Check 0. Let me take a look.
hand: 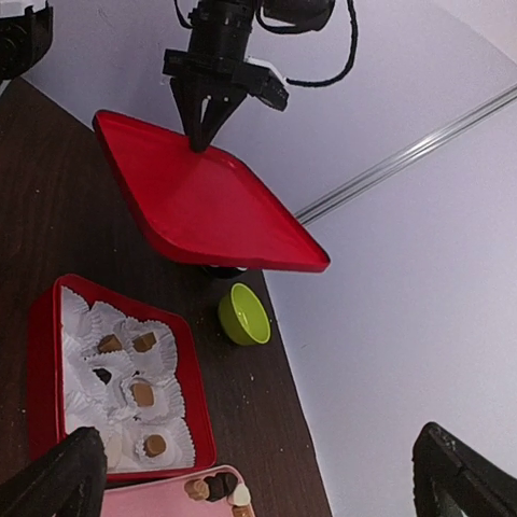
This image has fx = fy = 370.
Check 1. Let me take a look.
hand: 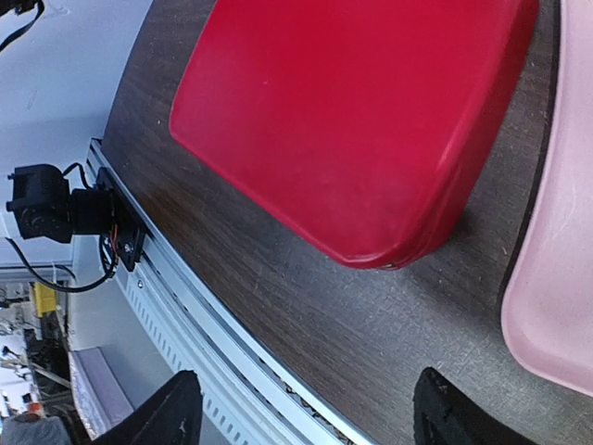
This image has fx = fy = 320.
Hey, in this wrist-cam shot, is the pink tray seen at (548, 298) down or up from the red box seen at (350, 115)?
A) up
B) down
B) down
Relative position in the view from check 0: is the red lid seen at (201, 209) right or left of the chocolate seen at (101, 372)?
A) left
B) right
B) right
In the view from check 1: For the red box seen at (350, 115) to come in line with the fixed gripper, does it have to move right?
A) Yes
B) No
B) No
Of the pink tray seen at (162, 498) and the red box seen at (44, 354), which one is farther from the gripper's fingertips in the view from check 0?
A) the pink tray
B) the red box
A) the pink tray
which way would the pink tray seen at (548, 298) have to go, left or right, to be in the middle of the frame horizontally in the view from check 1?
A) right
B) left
B) left
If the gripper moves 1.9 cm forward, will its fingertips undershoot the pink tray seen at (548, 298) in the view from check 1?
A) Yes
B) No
A) Yes
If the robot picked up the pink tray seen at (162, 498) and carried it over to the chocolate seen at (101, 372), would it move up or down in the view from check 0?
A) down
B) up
B) up
